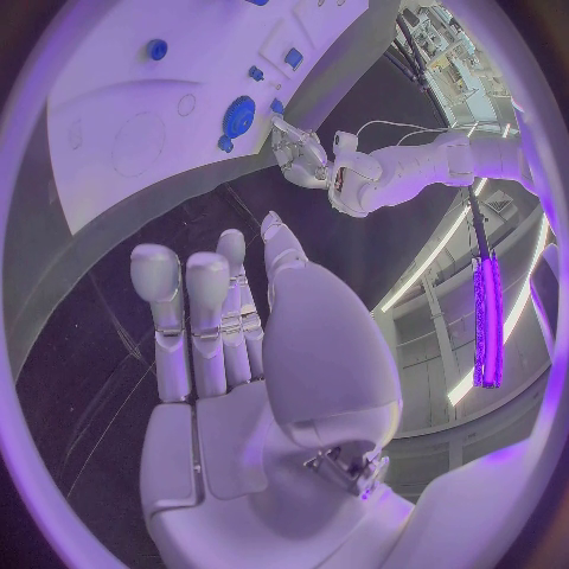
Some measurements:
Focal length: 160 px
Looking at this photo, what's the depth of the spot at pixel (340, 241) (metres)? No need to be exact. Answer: Approximately 1.02 m.
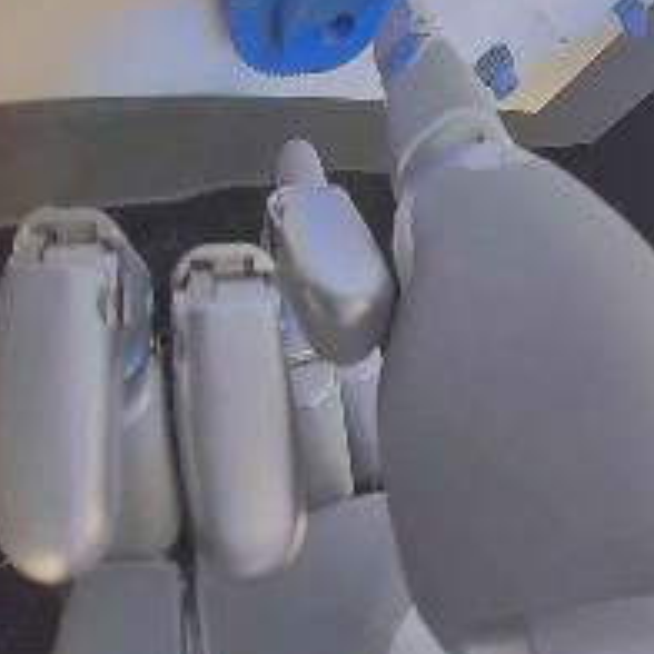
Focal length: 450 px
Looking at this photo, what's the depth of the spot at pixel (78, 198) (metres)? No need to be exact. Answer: Approximately 0.17 m.
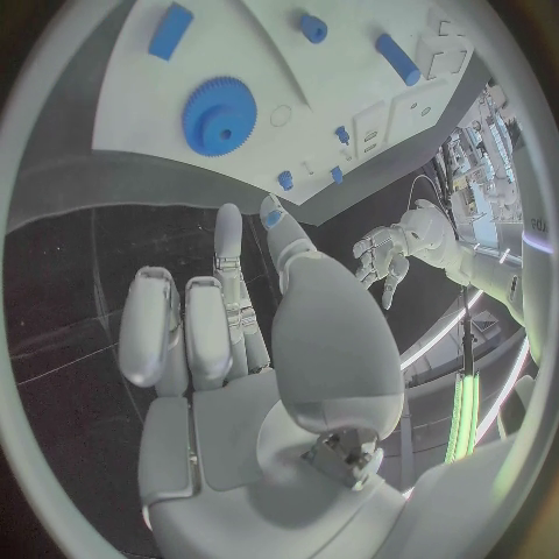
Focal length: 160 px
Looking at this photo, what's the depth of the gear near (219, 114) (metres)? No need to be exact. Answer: Approximately 0.08 m.
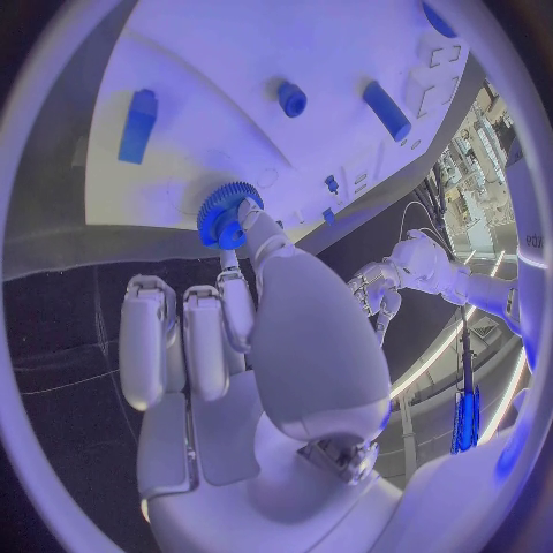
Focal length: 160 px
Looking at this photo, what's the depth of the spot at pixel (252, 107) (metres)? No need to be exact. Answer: Approximately 0.07 m.
